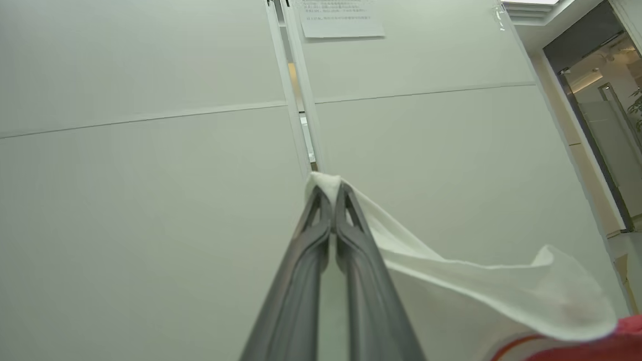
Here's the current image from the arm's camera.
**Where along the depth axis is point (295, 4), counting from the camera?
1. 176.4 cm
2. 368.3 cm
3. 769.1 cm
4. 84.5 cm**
4

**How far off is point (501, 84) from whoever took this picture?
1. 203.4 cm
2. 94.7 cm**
2

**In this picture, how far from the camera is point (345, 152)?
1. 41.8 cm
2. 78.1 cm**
2

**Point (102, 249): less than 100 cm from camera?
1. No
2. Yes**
2

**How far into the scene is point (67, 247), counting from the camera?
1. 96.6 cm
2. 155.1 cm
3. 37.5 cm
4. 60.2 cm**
4

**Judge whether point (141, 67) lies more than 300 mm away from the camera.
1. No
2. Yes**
2

